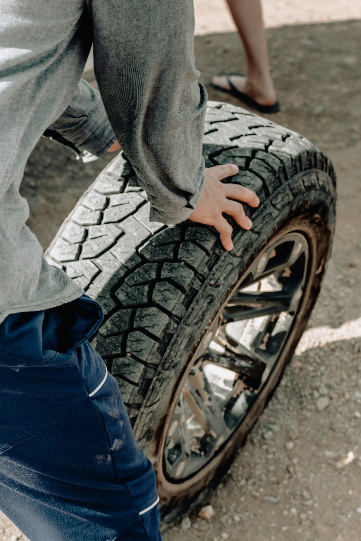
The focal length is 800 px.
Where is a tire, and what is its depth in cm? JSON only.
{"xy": [203, 297], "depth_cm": 119.0}
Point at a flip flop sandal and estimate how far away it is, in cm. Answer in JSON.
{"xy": [247, 97], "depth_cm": 255.0}
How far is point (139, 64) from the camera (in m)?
0.912
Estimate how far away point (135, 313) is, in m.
1.174
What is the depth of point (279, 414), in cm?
162.9
